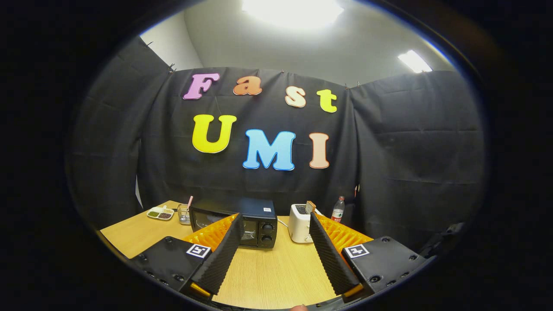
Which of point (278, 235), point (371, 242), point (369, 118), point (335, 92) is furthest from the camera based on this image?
point (335, 92)

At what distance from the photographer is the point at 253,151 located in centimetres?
93.7

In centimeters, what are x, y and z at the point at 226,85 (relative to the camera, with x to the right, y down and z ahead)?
(-44.5, -71.4, 95.1)

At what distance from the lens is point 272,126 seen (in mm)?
987

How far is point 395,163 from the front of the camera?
0.647m

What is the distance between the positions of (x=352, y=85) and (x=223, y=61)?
165.9 centimetres

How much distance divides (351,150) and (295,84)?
80.5 cm

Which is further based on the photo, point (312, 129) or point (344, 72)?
point (344, 72)

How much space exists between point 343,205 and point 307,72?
1474mm

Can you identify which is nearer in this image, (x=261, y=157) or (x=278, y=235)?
(x=278, y=235)

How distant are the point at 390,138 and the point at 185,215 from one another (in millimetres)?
1297

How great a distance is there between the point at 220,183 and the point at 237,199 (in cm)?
34.1

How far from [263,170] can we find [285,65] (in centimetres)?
133.1

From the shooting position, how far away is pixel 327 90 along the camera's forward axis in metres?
1.132

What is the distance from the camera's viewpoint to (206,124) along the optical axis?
88.6 centimetres

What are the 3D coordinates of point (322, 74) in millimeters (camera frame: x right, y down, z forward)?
(460, -1086, 1231)

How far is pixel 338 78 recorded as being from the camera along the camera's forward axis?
1236 mm

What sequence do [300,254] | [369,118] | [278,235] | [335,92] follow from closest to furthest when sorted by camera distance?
[300,254], [278,235], [369,118], [335,92]

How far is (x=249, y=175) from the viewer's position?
3.010ft

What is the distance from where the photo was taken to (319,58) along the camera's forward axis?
4.019 feet

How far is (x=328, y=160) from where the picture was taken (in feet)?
3.421

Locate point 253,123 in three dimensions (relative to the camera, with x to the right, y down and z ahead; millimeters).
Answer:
(-189, -308, 961)

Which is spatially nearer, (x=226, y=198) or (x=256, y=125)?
(x=226, y=198)
